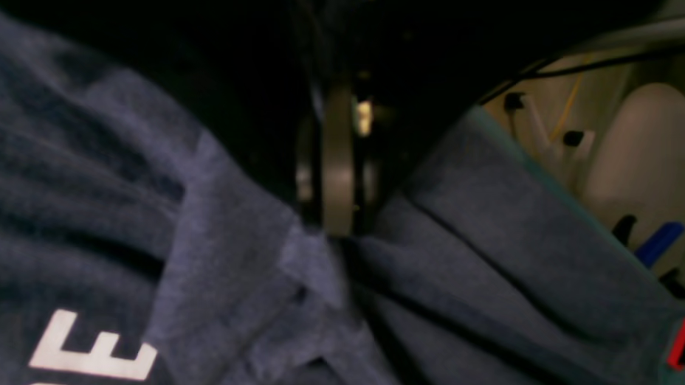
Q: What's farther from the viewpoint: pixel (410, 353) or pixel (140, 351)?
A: Pixel (410, 353)
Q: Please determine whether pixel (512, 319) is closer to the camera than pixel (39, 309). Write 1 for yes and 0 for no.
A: 0
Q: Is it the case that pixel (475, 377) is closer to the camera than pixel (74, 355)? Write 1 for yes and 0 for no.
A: 0
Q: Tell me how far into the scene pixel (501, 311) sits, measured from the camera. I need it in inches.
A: 9.5 inches
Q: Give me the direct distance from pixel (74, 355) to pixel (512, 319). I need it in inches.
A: 8.9 inches
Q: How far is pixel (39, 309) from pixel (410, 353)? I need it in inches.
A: 6.9 inches
